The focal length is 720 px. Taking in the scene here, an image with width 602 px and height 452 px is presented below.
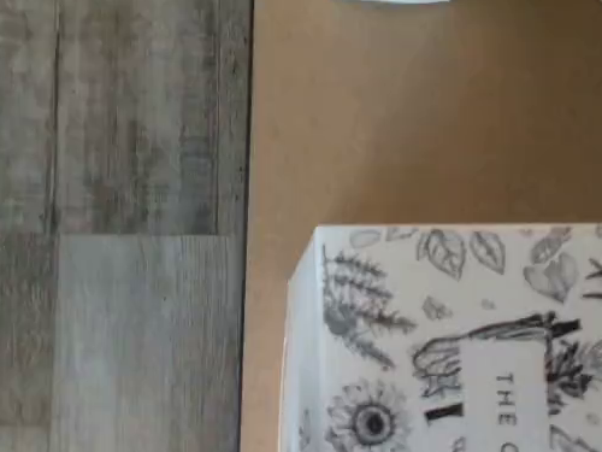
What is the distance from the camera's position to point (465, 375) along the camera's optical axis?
12.8cm

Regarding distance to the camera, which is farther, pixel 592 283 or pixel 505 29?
pixel 505 29

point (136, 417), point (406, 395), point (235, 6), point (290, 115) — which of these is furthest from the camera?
point (235, 6)

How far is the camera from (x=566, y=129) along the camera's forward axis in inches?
12.97

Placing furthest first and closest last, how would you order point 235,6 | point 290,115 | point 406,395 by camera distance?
point 235,6 > point 290,115 > point 406,395

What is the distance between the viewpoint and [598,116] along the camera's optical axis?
332 millimetres

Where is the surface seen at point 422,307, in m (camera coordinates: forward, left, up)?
(0.131, -0.022, -0.015)

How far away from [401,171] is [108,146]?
164mm

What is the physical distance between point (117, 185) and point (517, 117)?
20.6 centimetres

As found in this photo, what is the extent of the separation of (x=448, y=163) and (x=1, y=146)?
233 millimetres

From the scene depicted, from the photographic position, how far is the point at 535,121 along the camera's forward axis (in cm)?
32.9

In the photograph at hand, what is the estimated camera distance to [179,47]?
399 millimetres

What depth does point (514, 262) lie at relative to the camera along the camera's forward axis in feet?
0.434

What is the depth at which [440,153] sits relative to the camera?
32.4 cm

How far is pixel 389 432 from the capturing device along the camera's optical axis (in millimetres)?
127

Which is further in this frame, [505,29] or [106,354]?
[106,354]

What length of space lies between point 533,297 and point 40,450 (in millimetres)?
308

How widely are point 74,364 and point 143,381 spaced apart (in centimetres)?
3.6

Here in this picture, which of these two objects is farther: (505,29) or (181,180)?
(181,180)

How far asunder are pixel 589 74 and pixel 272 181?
0.502ft

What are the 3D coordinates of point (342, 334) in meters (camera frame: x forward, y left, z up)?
(0.131, -0.007, -0.019)

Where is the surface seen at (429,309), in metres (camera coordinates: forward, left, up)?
(0.131, -0.023, -0.015)

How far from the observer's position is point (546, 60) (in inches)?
13.10
